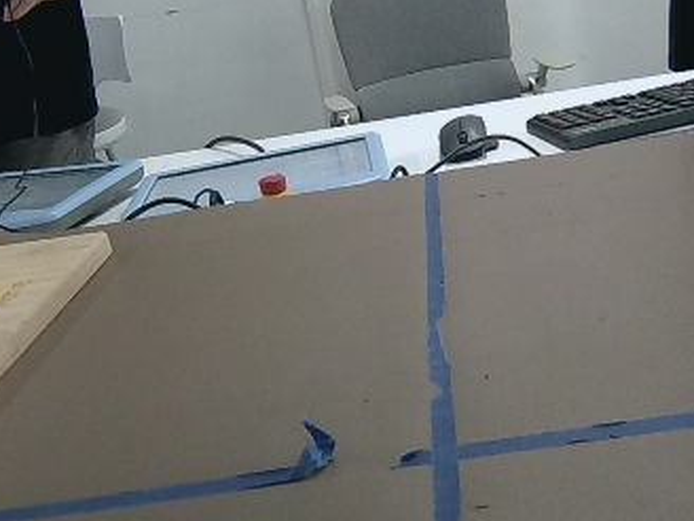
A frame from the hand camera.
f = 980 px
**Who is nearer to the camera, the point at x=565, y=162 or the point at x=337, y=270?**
point at x=337, y=270

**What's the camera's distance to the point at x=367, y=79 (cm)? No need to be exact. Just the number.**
240

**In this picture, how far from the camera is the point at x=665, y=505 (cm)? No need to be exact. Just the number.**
33

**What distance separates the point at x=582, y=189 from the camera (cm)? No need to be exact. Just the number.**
66

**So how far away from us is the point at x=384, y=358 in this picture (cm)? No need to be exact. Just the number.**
48

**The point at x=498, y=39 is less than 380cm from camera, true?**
Yes

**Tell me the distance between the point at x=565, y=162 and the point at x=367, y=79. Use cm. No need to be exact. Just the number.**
173

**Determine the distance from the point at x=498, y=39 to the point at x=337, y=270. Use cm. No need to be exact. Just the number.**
195

